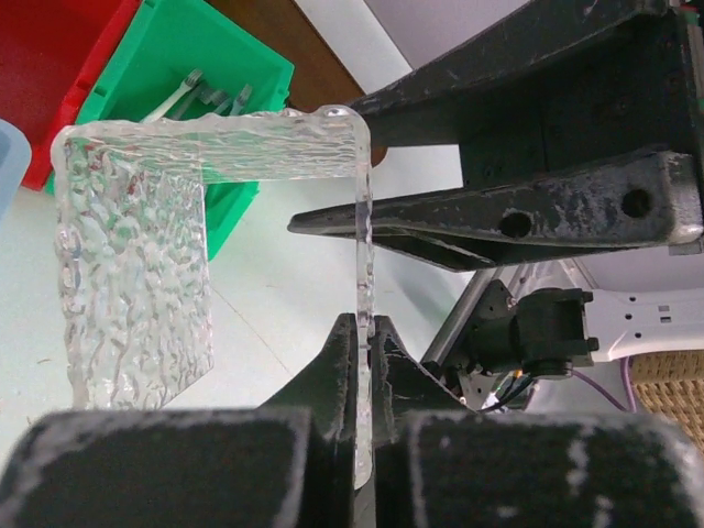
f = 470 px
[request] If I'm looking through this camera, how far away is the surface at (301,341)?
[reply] 17.2 inches from the camera.
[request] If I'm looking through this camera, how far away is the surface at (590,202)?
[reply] 4.8 inches from the camera.
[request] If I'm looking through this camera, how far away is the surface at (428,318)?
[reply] 21.2 inches from the camera.
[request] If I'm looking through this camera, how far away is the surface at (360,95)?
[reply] 20.9 inches from the camera.
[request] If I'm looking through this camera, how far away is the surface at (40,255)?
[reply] 13.2 inches from the camera.
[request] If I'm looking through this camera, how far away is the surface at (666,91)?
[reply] 4.5 inches from the camera.
